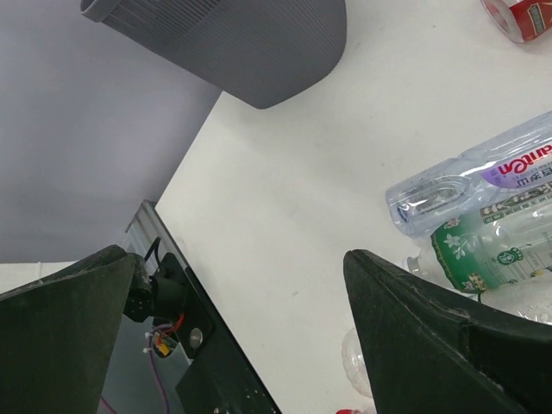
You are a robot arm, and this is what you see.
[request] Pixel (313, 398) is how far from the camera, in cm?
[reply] 41.4 centimetres
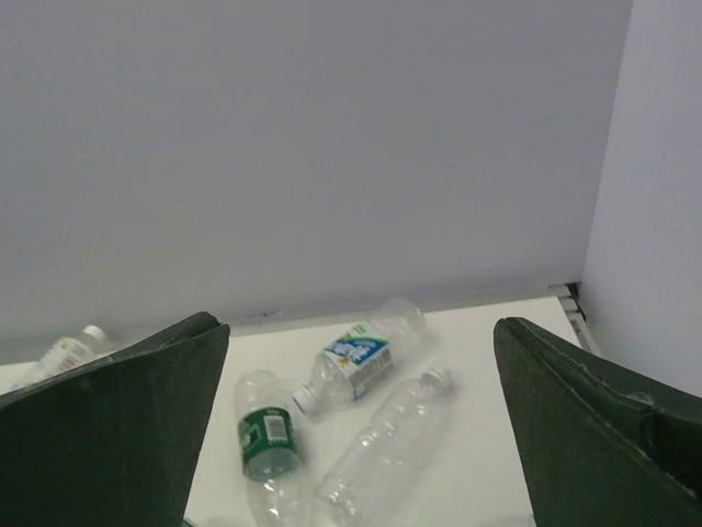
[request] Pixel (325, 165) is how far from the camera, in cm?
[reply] 59.7 centimetres
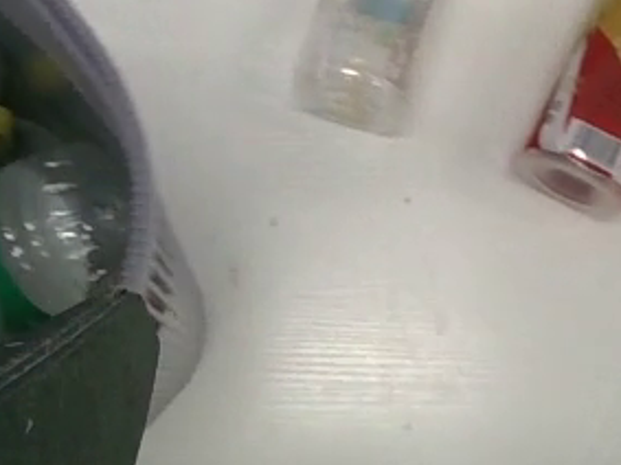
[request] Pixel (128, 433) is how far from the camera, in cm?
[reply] 14.5 centimetres
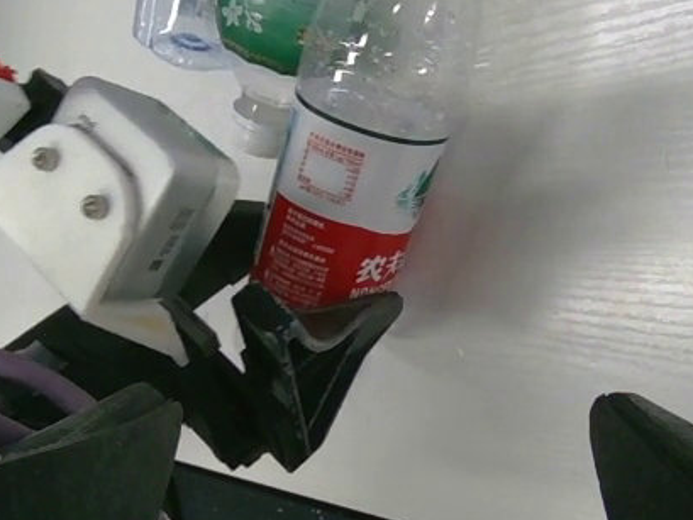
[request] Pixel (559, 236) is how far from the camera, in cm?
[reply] 29.6 centimetres
